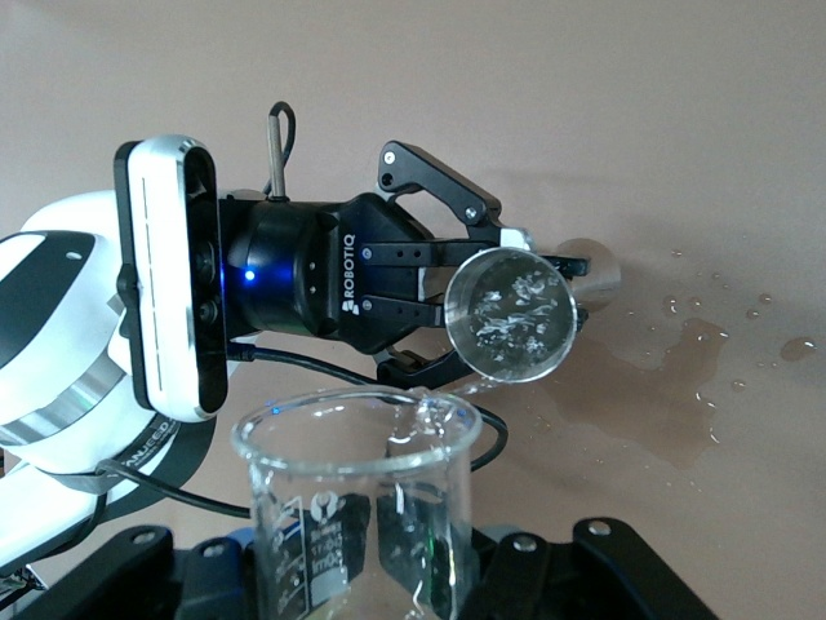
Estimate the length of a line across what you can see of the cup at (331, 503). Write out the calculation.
Physical size ≈ 5.0 cm
Edge pixels: (252, 503), (469, 503)
Size in pixels = 469 − 252 = 217 px
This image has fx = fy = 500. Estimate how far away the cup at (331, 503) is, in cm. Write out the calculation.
Distance = focal length × physical size ÷ size in pixels = 500 × 5.0 ÷ 217 = 11.5 cm
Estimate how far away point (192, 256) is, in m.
0.210
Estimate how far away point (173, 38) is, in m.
0.639
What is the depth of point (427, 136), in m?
0.458
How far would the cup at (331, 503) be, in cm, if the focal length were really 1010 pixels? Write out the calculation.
Distance = focal length × physical size ÷ size in pixels = 1010 × 5.0 ÷ 217 = 23.3 cm
